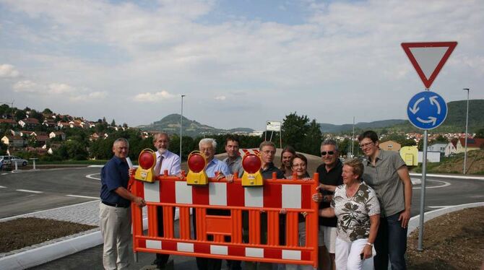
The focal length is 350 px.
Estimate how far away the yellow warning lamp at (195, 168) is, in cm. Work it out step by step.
Endpoints: (197, 151), (197, 185)
Physical span ≈ 34.6 cm
Apparent span = 185 − 151 = 34 px
Depth = focal length × physical span ÷ apparent span = 350 × 34.6 ÷ 34 = 356.2 cm
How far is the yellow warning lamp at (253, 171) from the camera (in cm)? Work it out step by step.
Endpoints: (252, 153), (252, 186)
Physical span ≈ 31.3 cm
Apparent span = 186 − 153 = 33 px
Depth = focal length × physical span ÷ apparent span = 350 × 31.3 ÷ 33 = 332.0 cm
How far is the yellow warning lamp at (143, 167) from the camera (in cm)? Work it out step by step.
Endpoints: (149, 148), (143, 181)
Physical span ≈ 35.4 cm
Apparent span = √((149 − 143)² + (181 − 148)²) = 34 px
Depth = focal length × physical span ÷ apparent span = 350 × 35.4 ÷ 34 = 364.4 cm
